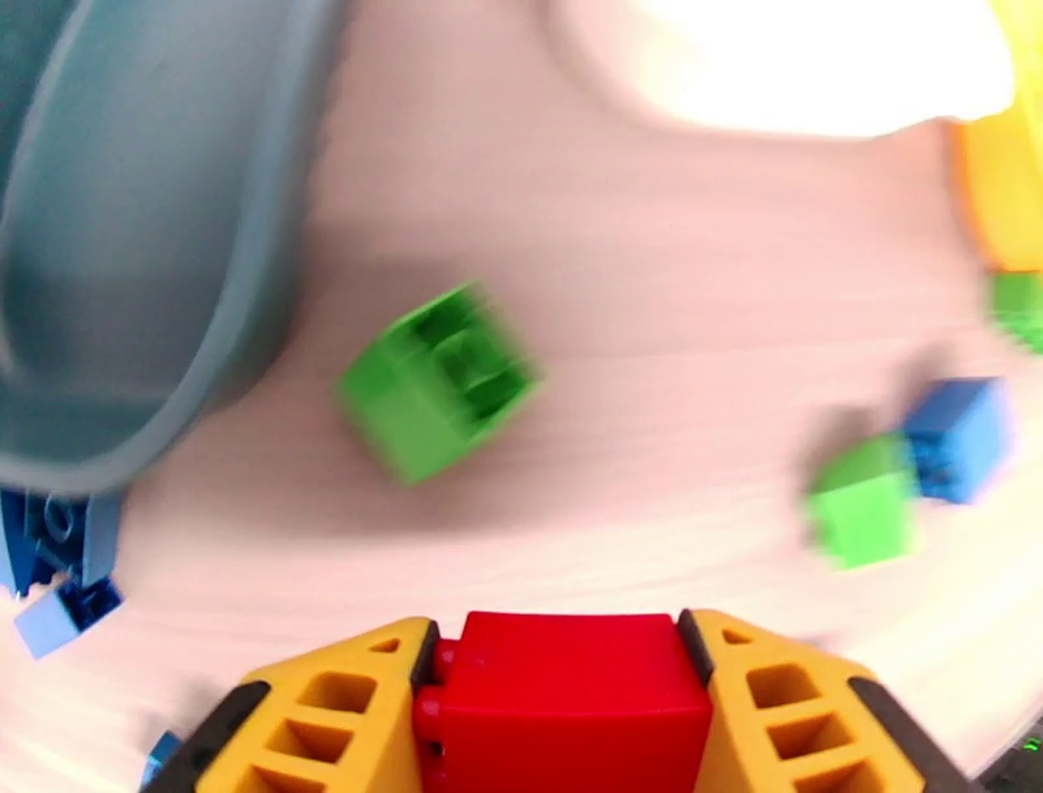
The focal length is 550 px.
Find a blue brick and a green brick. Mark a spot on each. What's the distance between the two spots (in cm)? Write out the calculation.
Blue brick: at (957, 431), depth: about 13.8 cm
Green brick: at (440, 381), depth: about 12.5 cm
Offset across the image: about 16.2 cm
Depth offset = 13.8 - 12.5 = 1.3 cm
Distance = sqrt(offset across the image^2 + depth offset^2) = sqrt(16.2^2 + 1.3^2) = 16.3 cm
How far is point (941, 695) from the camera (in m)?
0.19
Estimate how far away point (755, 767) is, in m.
0.04
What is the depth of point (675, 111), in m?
0.14
